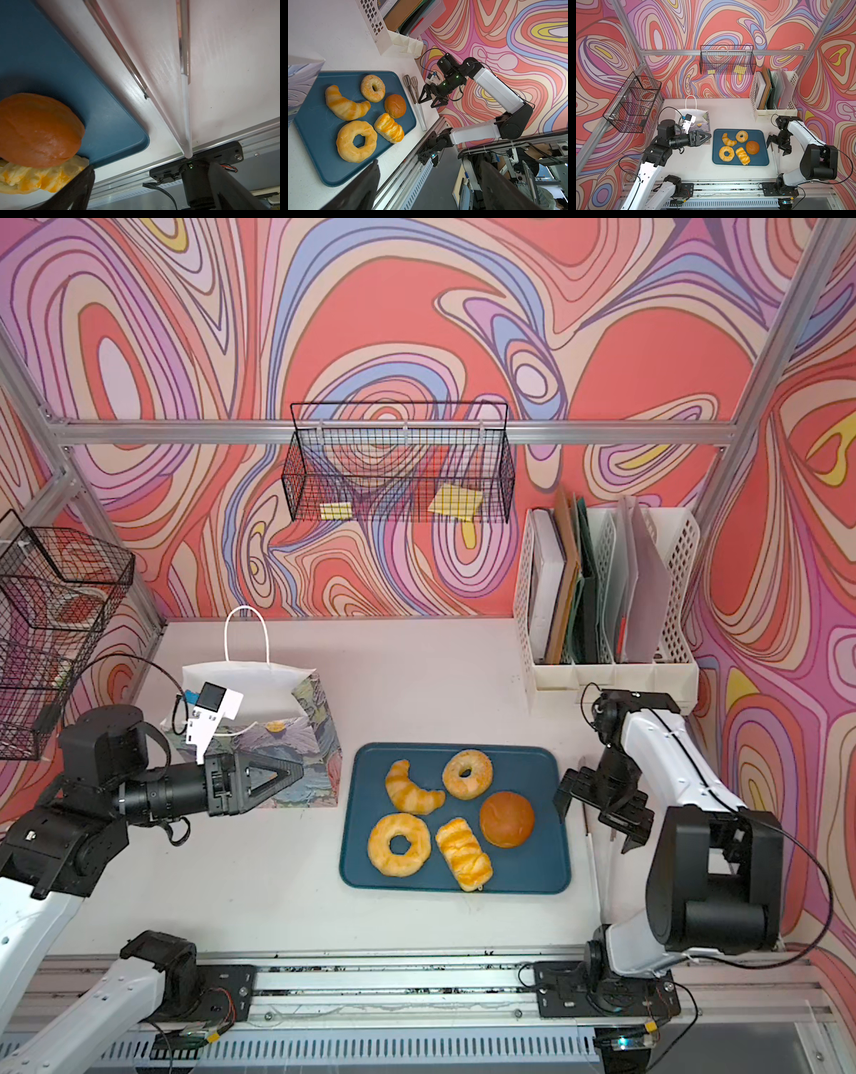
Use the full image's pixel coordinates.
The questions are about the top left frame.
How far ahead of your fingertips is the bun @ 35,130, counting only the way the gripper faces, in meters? 0.029 meters
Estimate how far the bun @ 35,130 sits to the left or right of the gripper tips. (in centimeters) left 11.5 centimeters
